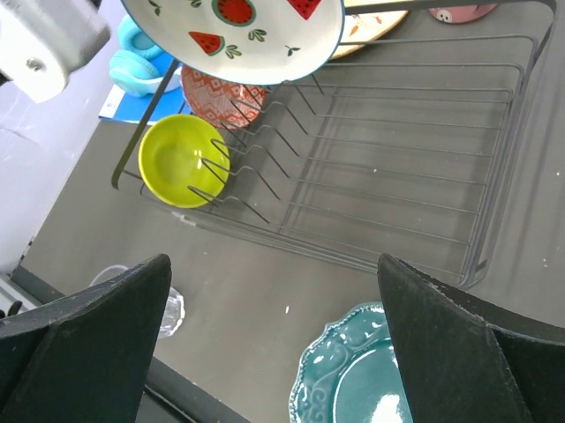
[request] Which horizontal direction does the teal scalloped plate at (348, 382) take toward the lime-green bowl at (173, 149) in this image, right or left?
[reply] Left
[request] If the goal is to move the gripper away from the red-patterned bowl at (216, 100), is the correct sideways direction left or right?
[reply] Right
